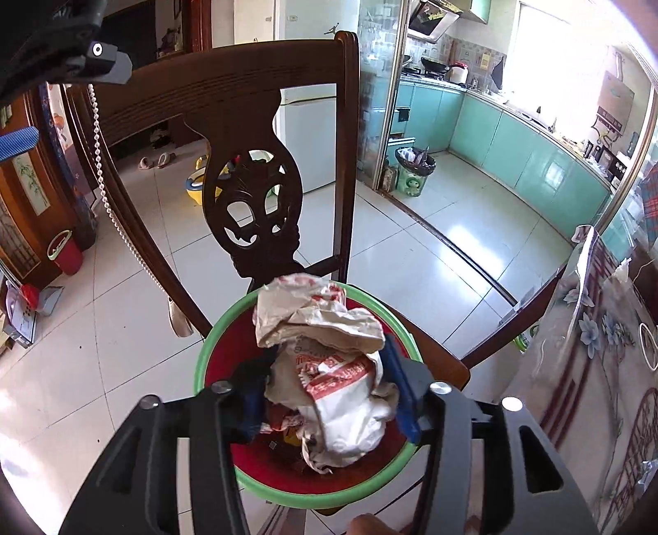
1. Does the gap between the lens and point 452,250 exceed 61 cm? Write 1 for yes and 0 for no.
1
2. How far is it from point 446,311 over to point 452,250?
About 44 cm
3. What is the distance between the camera and the crumpled wrapper at 324,362?
About 9 cm
4. How far back from the lens is the bin at 304,489?
About 17 cm
